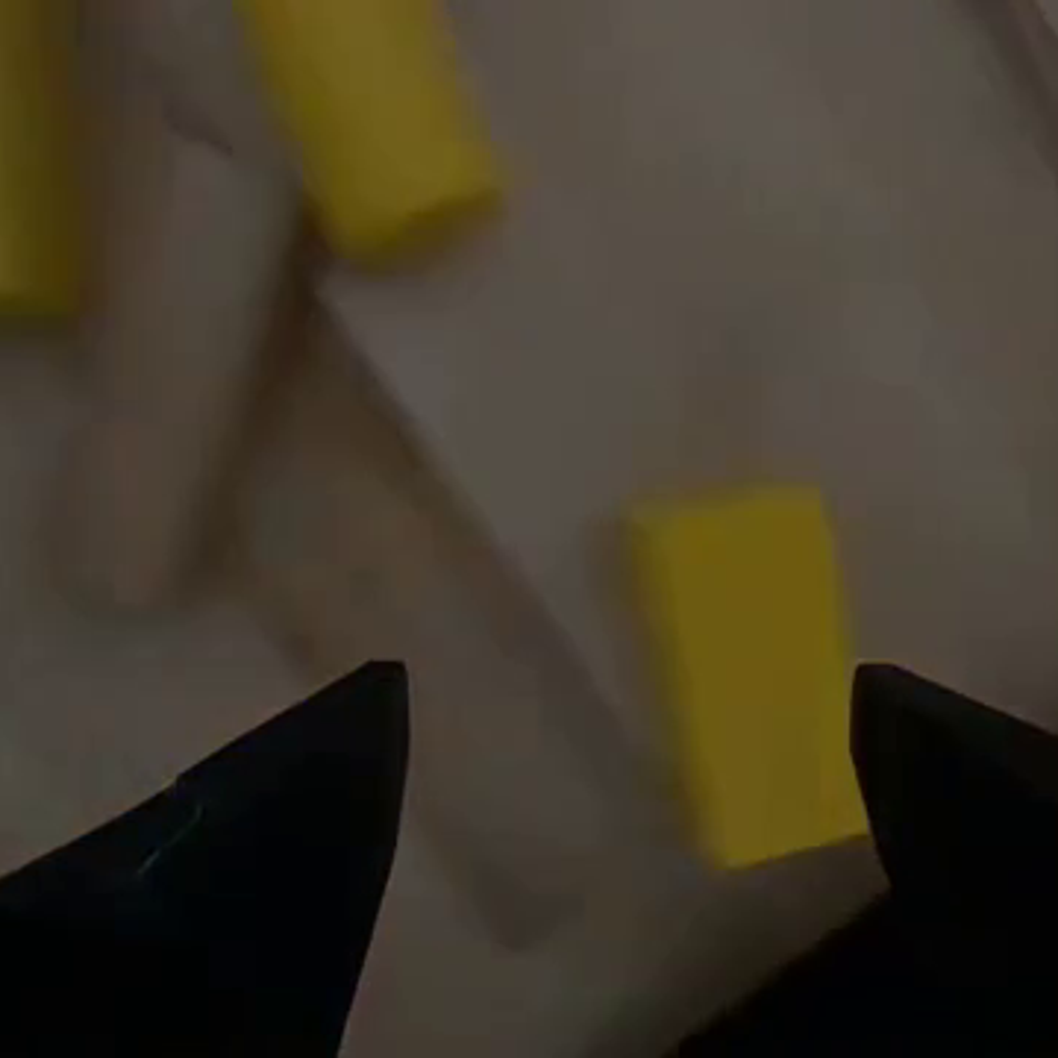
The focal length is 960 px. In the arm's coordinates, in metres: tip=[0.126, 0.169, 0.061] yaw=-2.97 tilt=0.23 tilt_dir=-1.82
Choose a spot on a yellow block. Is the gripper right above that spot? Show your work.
Yellow block: at (745, 668)
Going straight down, the gripper lands at: (565, 575)
Gap right in the image ≈ 0.026 m
Gap up in the image ≈ -0.009 m
Image right, in the arm's axes = (cos(yaw), sin(yaw)) = (cos(-2.97), sin(-2.97)) = (-0.985, -0.171)
Image up, in the arm's axes = (-sin(yaw), cos(yaw)) = (0.171, -0.985)
Move = gap right × image right + gap up × image up = 0.026 × (-0.985, -0.171) + (-0.009) × (0.171, -0.985) = (-0.027, 0.004) m
Target = tip + move = (0.126, 0.169) + (-0.027, 0.004) = (0.099, 0.173) m
Length of the move = √((-0.027)² + 0.004²) = 0.027 m
Lined up (within 0.02 m)? 0.027 ≥ 0.02, so no
